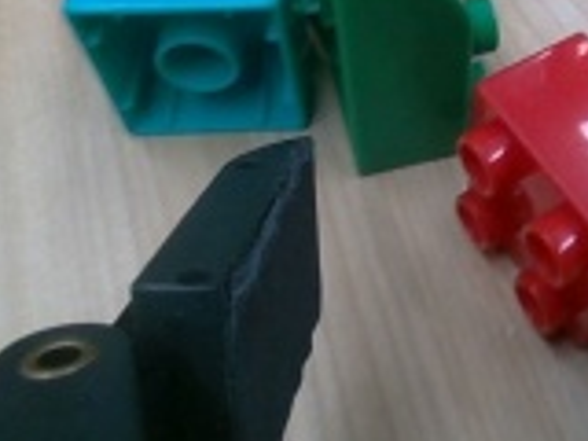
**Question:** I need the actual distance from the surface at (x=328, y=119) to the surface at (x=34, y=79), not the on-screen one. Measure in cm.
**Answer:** Roughly 5.6 centimeters

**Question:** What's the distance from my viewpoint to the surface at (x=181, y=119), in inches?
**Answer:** Roughly 5.7 inches

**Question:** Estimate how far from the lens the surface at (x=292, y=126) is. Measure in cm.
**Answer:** Roughly 14.4 centimeters

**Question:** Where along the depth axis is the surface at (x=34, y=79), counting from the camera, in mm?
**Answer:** Roughly 159 millimeters

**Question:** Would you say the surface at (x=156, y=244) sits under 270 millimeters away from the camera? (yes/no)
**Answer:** Yes

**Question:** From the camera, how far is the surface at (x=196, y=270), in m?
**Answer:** Roughly 0.071 meters

